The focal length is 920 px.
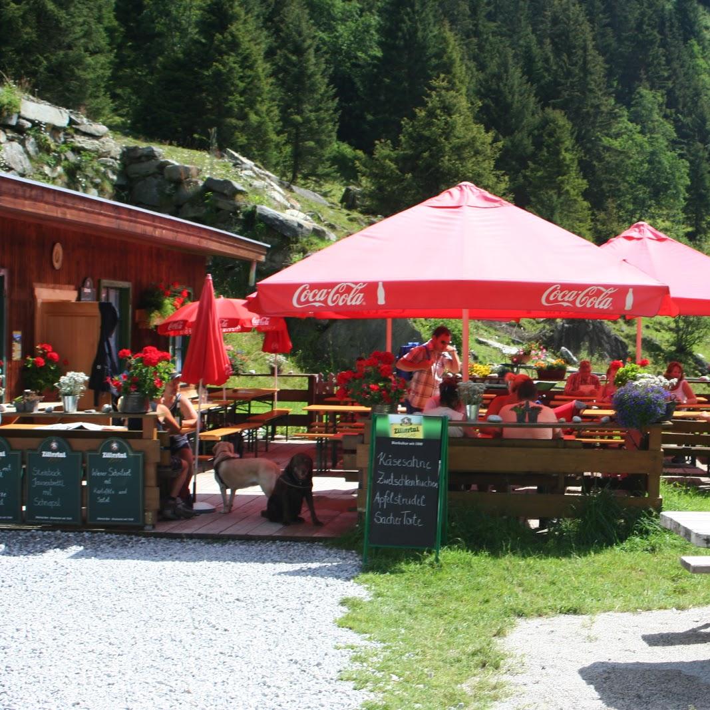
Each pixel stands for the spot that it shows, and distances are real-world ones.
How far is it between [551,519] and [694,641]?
250 centimetres

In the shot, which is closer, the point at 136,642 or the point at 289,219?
the point at 136,642

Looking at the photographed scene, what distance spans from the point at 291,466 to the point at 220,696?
12.3 feet

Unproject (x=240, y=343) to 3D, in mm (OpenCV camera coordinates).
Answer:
(-3011, -298, 24203)

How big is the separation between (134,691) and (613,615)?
111 inches

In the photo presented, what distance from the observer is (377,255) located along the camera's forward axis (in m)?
7.67

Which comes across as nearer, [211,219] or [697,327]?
[211,219]

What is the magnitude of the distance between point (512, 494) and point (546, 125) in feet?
147

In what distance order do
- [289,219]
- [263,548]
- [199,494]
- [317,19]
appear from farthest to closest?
1. [317,19]
2. [289,219]
3. [199,494]
4. [263,548]

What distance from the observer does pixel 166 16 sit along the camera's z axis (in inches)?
1863

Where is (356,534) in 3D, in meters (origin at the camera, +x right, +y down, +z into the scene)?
(0.02, 1.42, 7.26)

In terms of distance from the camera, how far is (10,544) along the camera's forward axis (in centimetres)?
732

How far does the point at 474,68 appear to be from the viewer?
5281 cm

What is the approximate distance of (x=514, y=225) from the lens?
803cm

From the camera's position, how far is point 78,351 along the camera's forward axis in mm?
11961

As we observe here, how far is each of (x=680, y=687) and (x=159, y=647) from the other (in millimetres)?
2541

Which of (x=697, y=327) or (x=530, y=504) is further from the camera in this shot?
(x=697, y=327)

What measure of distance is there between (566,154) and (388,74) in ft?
34.5

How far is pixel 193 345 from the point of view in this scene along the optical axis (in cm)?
874

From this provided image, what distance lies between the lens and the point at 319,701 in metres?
3.98

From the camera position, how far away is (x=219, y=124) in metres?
38.0

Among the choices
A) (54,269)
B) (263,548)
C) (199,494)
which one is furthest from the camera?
(54,269)

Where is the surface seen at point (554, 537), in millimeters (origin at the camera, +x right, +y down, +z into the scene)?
(1550, 1421, 7145)
